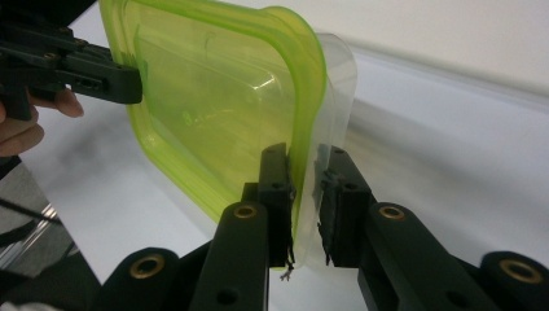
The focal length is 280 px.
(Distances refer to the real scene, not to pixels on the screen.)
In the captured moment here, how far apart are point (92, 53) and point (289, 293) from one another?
19.3cm

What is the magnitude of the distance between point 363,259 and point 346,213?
0.015 metres

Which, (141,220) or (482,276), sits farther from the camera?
(141,220)

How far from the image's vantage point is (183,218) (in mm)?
207

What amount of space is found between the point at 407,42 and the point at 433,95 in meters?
0.043

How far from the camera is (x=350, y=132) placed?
7.73 inches

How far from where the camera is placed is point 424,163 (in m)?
0.171

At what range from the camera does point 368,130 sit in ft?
0.634

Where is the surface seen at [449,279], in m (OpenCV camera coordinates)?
(0.032, 0.022, 0.050)

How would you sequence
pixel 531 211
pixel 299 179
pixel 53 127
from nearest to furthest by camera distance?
pixel 299 179 < pixel 531 211 < pixel 53 127

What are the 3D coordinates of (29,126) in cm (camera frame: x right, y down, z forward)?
(-17.1, -2.0, 19.5)

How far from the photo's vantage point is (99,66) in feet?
0.544

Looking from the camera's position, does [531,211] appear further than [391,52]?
No

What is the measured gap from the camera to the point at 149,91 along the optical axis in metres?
0.180

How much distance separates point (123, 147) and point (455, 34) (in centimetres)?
28.4

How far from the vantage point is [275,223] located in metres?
0.076

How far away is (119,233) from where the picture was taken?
219 millimetres

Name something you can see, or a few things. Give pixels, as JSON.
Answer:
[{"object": "clear wall", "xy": [337, 97]}]
